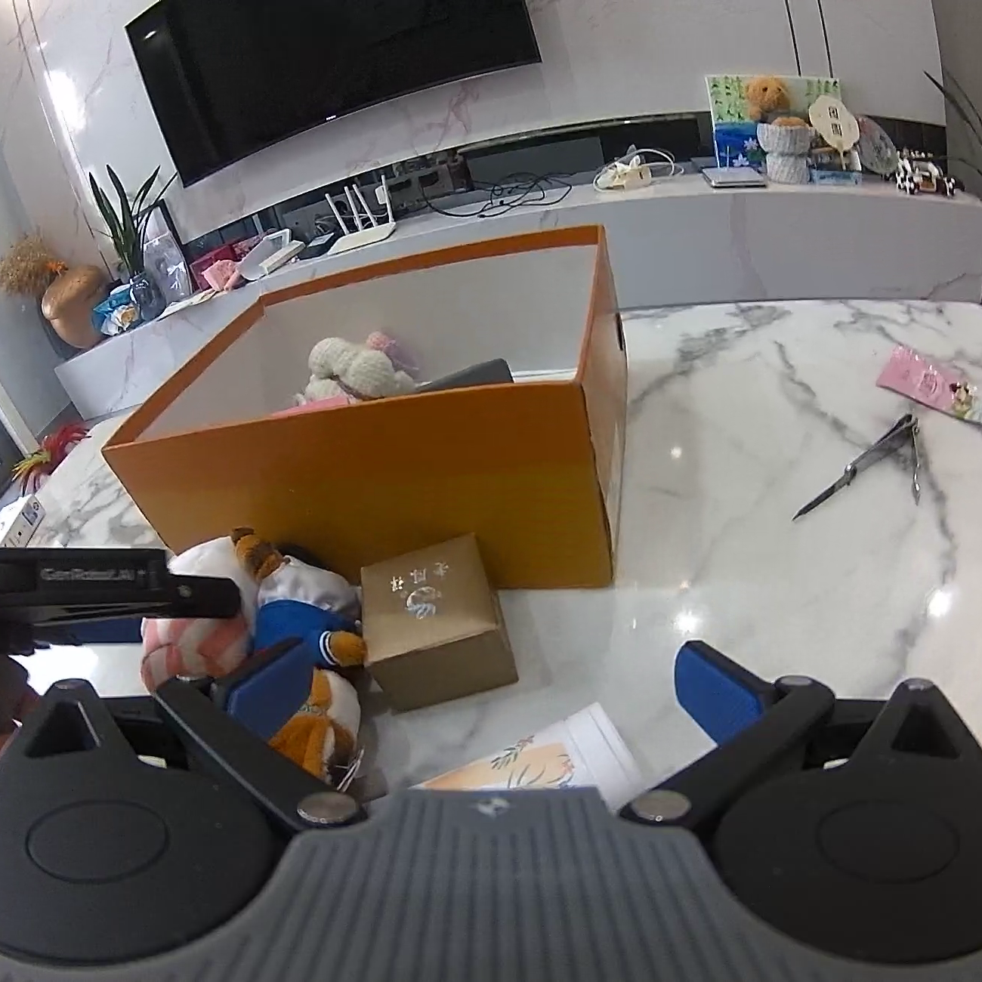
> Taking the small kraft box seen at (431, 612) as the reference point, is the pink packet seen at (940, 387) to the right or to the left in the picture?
right
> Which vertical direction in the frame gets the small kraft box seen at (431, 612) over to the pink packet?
up
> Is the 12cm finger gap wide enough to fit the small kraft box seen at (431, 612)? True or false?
true
